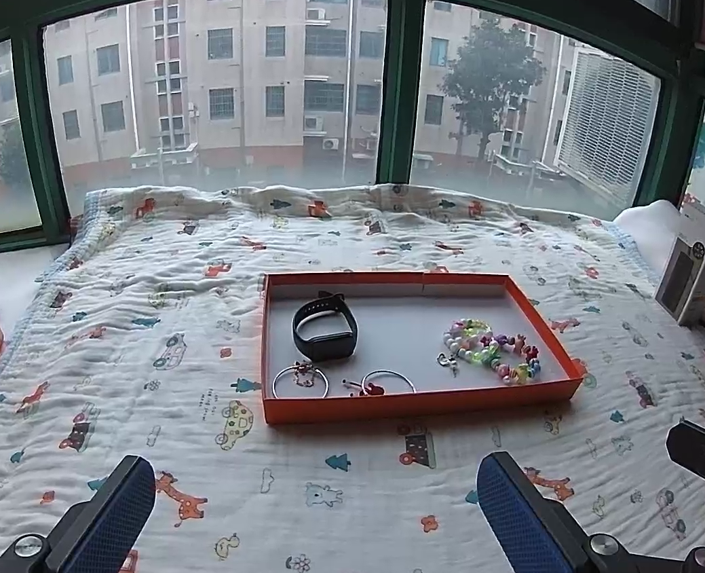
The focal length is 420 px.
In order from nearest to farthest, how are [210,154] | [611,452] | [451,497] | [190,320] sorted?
[451,497]
[611,452]
[190,320]
[210,154]

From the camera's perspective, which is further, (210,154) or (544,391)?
(210,154)

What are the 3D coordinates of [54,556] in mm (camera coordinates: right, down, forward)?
(-55, 49, 50)

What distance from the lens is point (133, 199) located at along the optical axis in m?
0.601

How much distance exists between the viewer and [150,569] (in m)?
0.200

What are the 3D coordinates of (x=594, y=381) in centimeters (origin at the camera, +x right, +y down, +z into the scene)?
(26.9, 9.5, 39.5)

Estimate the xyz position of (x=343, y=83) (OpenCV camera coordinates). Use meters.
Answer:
(-0.008, -0.330, 0.619)

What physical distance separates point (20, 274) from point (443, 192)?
73.2cm

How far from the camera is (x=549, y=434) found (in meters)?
0.333

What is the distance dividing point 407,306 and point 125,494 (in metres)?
0.421

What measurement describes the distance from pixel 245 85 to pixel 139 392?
494mm

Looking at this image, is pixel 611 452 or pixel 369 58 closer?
pixel 611 452

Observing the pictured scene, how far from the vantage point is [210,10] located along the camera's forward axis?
517 millimetres

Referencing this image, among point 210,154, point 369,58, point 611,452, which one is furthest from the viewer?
point 210,154

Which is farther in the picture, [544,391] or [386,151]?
[386,151]

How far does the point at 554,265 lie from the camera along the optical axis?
607 millimetres

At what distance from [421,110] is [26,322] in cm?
66.8

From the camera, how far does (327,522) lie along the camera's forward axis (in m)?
0.252

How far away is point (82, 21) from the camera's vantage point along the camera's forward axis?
468 millimetres

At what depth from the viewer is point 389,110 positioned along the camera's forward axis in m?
0.632

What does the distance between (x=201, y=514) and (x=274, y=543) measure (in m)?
0.057

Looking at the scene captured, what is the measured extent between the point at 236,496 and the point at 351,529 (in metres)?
0.086

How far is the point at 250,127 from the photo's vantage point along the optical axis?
635 millimetres
